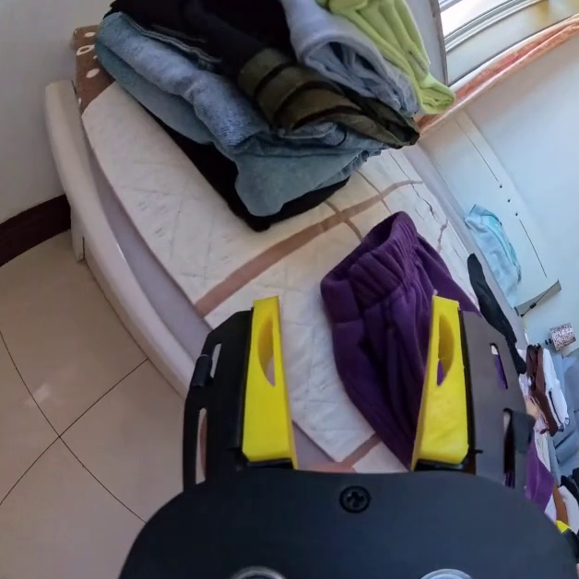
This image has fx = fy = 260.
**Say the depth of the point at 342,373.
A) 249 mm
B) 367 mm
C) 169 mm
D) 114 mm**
A)

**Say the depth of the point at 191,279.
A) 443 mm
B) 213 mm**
B)

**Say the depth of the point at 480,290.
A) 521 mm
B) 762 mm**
B)

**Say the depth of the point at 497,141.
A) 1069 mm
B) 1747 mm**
B)

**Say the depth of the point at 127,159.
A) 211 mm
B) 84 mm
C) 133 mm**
A)

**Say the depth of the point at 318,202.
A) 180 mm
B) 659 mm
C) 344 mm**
C)

